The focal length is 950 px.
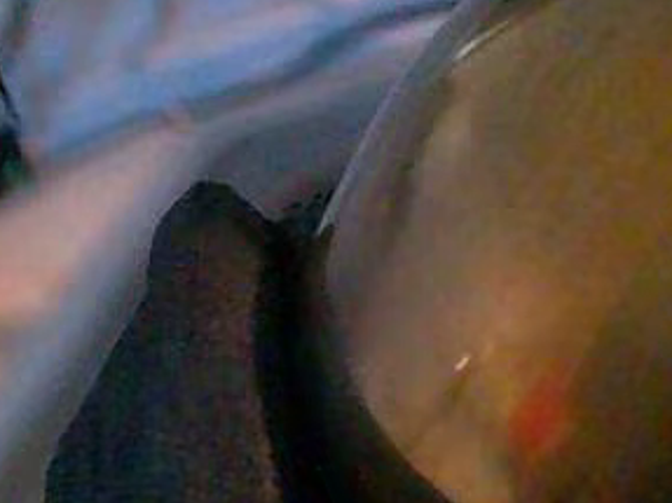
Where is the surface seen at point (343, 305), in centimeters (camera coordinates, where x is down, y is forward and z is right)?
(0.4, 6.6, 0.0)

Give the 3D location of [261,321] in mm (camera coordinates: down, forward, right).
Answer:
(5, 70, -6)

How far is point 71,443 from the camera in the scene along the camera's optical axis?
0.208 ft

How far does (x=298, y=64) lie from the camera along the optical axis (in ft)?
1.563

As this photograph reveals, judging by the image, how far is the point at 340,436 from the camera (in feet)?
0.211

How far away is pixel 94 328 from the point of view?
0.338 m

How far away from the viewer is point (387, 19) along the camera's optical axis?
457 millimetres

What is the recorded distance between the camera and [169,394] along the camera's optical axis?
0.063m

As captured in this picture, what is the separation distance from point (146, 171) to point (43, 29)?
0.369 feet

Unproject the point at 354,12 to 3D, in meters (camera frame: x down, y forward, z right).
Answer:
(-0.119, 0.461, 0.009)

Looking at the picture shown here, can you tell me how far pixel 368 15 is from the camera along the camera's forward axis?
1.506 feet

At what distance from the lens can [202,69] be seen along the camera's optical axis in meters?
0.488

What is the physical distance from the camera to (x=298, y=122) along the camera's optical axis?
434mm
